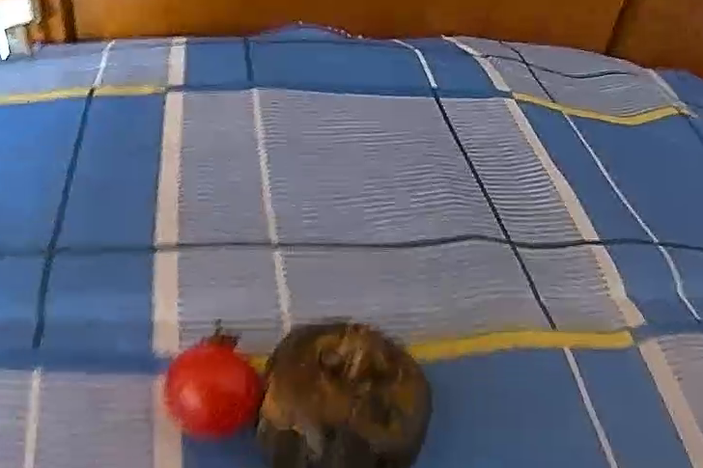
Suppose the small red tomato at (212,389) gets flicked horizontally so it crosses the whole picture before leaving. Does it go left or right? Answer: right
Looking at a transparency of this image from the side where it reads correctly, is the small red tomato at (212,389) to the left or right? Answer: left
